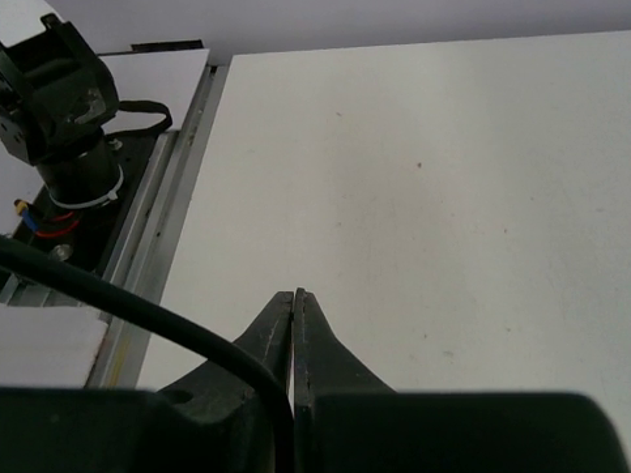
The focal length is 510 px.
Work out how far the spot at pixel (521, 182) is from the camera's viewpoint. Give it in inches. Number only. 17.4
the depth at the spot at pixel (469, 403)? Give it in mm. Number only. 34
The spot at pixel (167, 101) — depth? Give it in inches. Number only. 23.1
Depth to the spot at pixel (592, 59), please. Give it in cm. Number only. 58.4
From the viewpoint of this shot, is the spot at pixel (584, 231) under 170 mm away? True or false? False
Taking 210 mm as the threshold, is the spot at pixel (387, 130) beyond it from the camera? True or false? True
